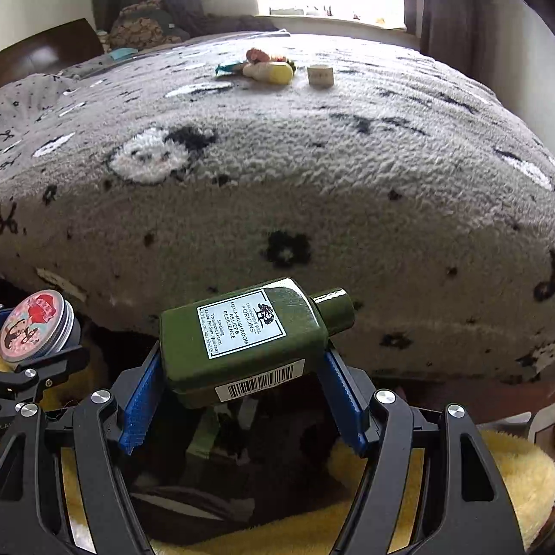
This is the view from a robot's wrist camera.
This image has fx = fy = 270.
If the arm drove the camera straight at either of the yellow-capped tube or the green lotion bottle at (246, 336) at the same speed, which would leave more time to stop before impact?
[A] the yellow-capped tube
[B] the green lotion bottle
A
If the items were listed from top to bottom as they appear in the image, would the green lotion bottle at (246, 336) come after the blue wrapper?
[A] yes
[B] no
A
